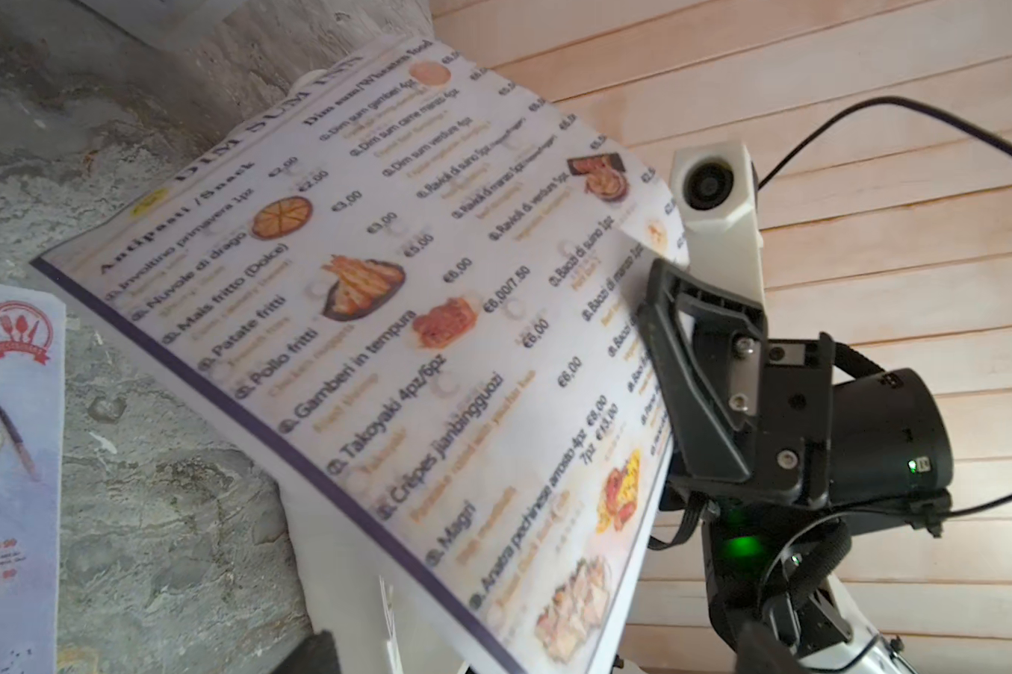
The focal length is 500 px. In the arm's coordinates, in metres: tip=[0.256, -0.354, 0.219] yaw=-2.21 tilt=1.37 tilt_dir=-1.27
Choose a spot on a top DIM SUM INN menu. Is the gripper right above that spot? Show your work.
Top DIM SUM INN menu: at (376, 281)
Where the gripper would land: (505, 647)
Error right in the image ≈ -0.018 m
Error up in the image ≈ 0.074 m
Image right, in the arm's axes = (cos(yaw), sin(yaw)) = (cos(-2.21), sin(-2.21)) = (-0.597, -0.803)
Image up, in the arm's axes = (-sin(yaw), cos(yaw)) = (0.803, -0.597)
Move = error right * image right + error up * image up = -0.018 * (-0.597, -0.803) + 0.074 * (0.803, -0.597) = (0.070, -0.030) m
Goal = tip + move = (0.256, -0.354) + (0.070, -0.030) = (0.326, -0.384) m
Length of the move = sqrt(0.070^2 + (-0.030)^2) = 0.076 m
Lined up (within 0.02 m)? 0.076 >= 0.02, so no
